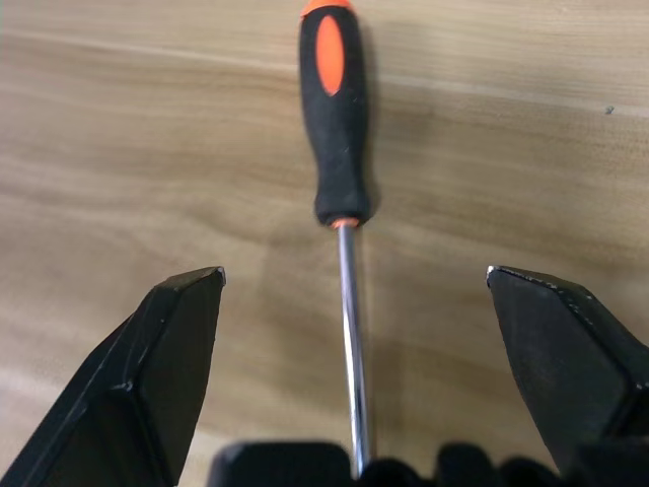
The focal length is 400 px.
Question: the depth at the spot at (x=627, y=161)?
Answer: Approximately 13.6 cm

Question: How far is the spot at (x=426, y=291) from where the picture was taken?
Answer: Approximately 13.0 cm

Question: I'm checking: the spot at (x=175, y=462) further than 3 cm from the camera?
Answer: Yes

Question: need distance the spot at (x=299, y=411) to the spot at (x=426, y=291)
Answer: Approximately 5.5 cm

